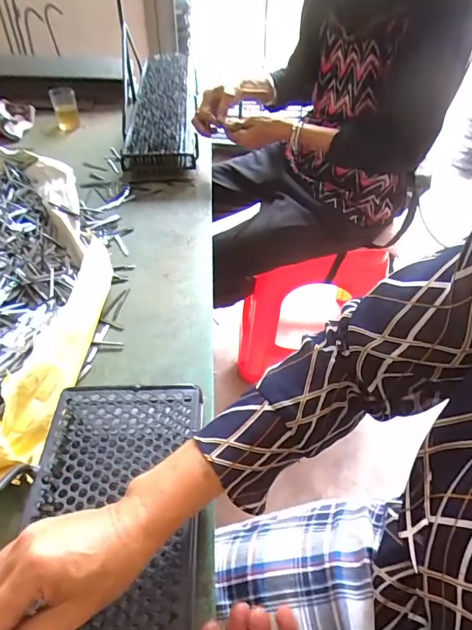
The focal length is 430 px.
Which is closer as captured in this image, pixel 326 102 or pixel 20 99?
pixel 326 102

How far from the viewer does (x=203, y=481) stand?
30.8 cm

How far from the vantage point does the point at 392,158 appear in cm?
99.7

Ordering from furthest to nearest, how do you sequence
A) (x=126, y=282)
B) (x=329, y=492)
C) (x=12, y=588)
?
(x=329, y=492) → (x=126, y=282) → (x=12, y=588)

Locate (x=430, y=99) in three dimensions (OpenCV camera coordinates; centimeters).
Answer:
(39.3, -43.6, 86.5)

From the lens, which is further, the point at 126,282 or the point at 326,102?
the point at 326,102

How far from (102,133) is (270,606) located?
3.547 ft

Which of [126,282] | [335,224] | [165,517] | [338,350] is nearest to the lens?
[165,517]

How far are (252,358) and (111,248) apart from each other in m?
0.597

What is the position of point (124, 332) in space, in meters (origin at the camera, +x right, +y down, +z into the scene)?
(-0.158, 0.024, 0.606)

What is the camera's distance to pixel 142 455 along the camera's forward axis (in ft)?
1.326

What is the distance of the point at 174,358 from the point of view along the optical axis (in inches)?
22.44

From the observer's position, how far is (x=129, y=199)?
871 mm

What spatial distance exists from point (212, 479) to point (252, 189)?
0.872 m

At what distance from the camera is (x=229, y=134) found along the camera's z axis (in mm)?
939

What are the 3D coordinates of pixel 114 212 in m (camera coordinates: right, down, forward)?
(-0.235, -0.199, 0.828)

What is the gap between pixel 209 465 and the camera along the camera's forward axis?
1.027 feet

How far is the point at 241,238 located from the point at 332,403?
0.589m

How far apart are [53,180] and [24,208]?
87mm

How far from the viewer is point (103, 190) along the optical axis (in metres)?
0.901

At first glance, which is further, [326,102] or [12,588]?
[326,102]

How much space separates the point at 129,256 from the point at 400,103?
60.9 centimetres

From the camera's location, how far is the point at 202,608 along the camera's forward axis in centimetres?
37.2
